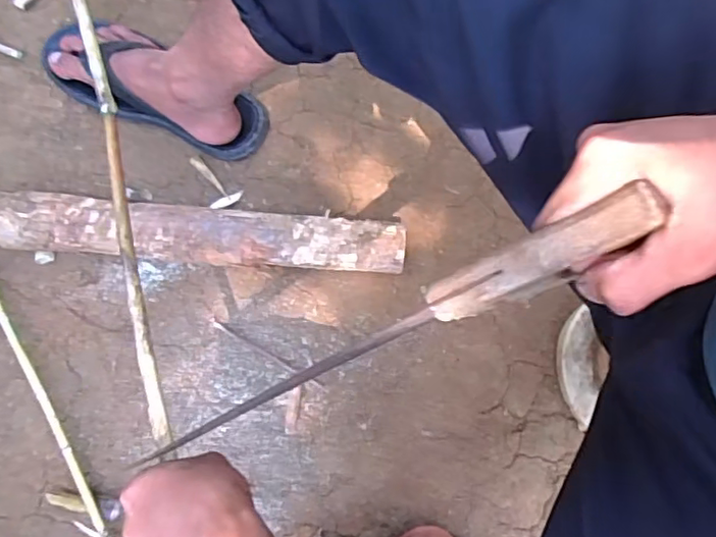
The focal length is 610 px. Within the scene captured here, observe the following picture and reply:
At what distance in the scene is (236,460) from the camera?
2.241 feet

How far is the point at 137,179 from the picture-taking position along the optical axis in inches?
29.17

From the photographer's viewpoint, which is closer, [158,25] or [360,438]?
[360,438]

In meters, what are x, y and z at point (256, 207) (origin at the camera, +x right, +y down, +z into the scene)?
(-0.125, -0.075, 0.749)

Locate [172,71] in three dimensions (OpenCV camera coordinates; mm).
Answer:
(-192, -204, 628)

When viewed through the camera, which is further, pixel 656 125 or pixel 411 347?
pixel 411 347

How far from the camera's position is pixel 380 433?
694 millimetres

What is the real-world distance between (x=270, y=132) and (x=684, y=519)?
0.593m

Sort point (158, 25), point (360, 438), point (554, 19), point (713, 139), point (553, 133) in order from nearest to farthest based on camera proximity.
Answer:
point (713, 139) → point (554, 19) → point (553, 133) → point (360, 438) → point (158, 25)

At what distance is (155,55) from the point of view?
67.0 cm

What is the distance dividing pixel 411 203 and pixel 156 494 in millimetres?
469

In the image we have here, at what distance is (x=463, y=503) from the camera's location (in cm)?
68.0

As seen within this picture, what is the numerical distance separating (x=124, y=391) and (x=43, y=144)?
1.088ft

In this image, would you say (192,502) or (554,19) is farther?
(192,502)

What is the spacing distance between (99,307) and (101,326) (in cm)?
2.3

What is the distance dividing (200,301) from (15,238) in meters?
0.215

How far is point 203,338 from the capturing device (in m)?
0.710

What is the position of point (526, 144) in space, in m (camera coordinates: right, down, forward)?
(0.104, -0.077, 0.377)

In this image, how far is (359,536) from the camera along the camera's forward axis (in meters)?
0.670

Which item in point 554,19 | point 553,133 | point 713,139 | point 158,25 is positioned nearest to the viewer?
point 713,139

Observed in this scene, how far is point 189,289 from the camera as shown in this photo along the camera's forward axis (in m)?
0.725

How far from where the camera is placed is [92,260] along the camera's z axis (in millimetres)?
724

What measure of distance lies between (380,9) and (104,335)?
20.11 inches
